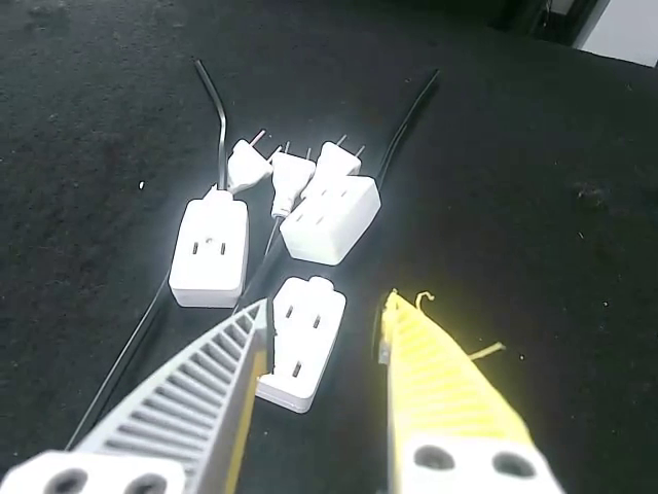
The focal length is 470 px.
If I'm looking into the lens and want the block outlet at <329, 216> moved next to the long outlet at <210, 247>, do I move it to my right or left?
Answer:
Right
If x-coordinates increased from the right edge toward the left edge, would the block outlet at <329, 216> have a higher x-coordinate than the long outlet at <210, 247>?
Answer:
No
